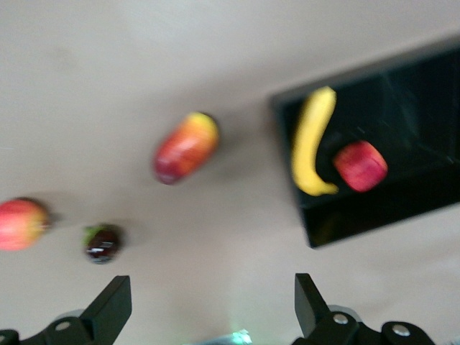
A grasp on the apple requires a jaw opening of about 70mm.
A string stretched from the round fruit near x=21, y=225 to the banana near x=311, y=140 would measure 461mm.
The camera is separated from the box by 460mm.
